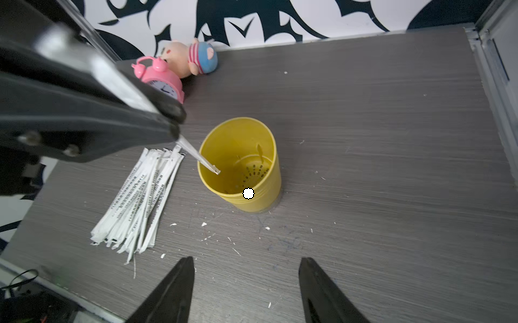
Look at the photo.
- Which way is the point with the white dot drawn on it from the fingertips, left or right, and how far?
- 0.3 cm left.
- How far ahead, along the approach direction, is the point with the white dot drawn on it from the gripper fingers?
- About 12.6 cm.
